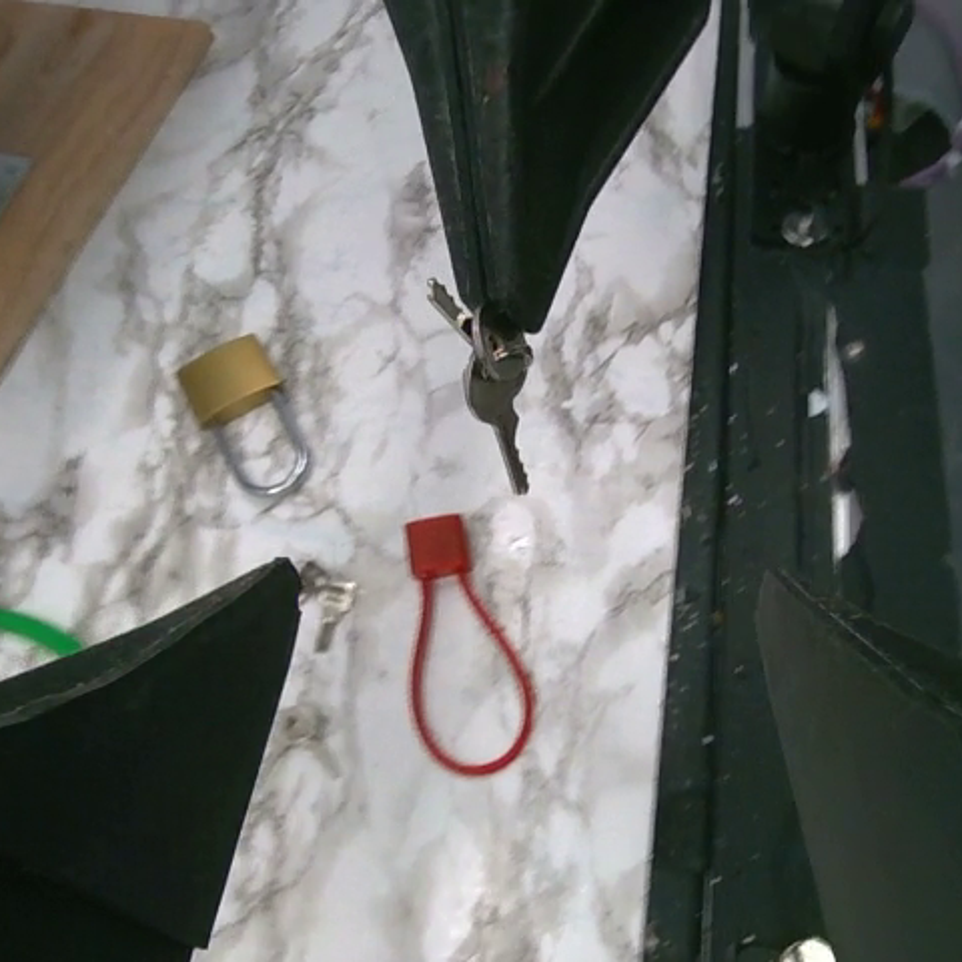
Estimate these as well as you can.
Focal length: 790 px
camera range to the brass padlock: 0.488 m
the brass padlock near (227,381) → the key near (490,399) length: 0.396 m
the brass padlock width estimate: 0.049 m
